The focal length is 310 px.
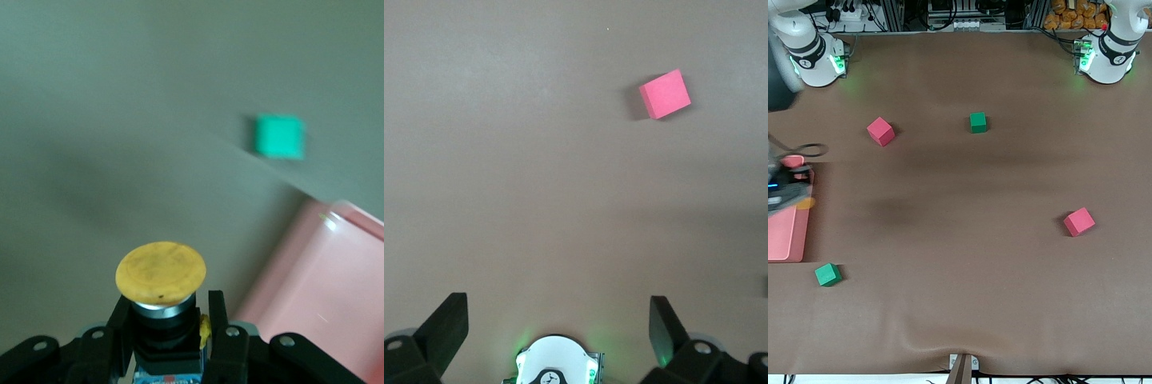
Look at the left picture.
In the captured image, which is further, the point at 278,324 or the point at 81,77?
the point at 278,324

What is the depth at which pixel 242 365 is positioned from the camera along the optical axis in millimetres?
92

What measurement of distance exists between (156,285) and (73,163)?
0.356 m

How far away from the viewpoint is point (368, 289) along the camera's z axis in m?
0.461

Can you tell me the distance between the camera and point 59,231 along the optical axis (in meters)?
0.449

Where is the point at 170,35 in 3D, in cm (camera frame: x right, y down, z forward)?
(-3.0, -21.0, 41.4)

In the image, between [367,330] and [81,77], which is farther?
[367,330]

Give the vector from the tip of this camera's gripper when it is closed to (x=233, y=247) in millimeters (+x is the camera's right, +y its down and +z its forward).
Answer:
(72, 21, 288)

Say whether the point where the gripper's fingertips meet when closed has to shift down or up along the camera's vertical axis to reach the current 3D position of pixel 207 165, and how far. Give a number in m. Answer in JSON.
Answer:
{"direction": "up", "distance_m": 0.098}

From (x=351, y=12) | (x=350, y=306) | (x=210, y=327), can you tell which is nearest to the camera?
(x=210, y=327)

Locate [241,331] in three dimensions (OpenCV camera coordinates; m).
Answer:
(0.019, 0.053, 0.116)

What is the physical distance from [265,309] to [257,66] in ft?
1.150

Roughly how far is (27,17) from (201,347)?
46.3cm

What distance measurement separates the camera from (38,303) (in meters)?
0.463

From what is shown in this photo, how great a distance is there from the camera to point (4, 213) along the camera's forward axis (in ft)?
1.461

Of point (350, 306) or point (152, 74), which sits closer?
point (152, 74)

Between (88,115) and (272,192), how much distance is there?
27.9 cm

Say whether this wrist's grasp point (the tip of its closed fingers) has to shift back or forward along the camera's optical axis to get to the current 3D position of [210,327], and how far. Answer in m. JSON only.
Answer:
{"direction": "back", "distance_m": 0.033}

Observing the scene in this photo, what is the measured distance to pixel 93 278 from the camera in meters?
0.459

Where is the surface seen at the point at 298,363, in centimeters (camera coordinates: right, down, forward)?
(3.3, 5.3, 9.5)

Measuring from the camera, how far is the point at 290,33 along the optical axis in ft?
1.356

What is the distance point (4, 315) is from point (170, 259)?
457mm

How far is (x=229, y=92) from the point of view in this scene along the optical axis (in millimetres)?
423

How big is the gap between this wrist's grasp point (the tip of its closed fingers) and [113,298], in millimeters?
333

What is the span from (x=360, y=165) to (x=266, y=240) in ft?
0.558

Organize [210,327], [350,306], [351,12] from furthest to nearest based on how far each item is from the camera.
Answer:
1. [350,306]
2. [351,12]
3. [210,327]

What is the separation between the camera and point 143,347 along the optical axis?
14.0cm
